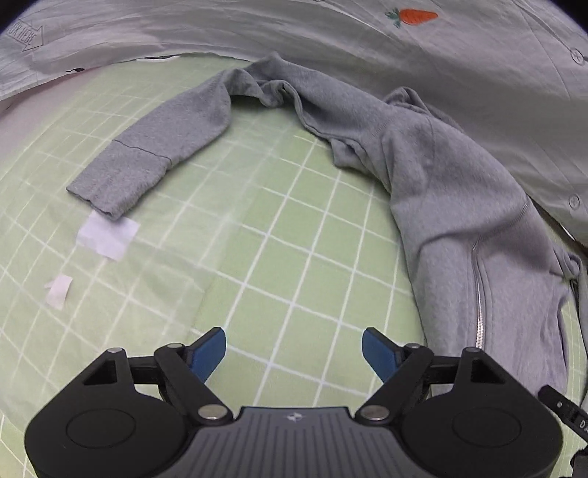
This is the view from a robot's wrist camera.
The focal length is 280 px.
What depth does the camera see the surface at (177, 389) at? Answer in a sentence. It's roughly 6.7 centimeters from the lens.
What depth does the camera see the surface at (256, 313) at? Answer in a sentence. It's roughly 19.4 centimeters from the lens.
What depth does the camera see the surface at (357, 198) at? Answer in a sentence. It's roughly 26.9 centimeters from the lens.
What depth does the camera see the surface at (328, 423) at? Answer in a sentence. It's roughly 5.6 centimeters from the lens.
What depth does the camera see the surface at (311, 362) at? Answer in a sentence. It's roughly 18.6 centimeters from the lens.
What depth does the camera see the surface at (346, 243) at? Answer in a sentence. It's roughly 23.9 centimeters from the lens.
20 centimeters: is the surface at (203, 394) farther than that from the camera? No.
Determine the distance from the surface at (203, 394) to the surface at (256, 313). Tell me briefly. About 12.8 centimeters, straight-line.
